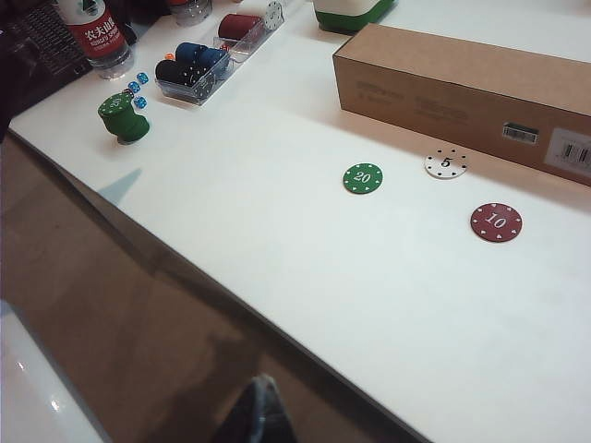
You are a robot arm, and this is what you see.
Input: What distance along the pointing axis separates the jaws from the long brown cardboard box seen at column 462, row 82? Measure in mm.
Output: 313 millimeters
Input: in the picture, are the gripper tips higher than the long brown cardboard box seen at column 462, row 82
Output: no
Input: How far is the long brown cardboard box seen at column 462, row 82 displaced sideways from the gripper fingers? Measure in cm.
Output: right 14.1 centimeters
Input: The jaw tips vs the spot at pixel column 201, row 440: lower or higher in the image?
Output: higher
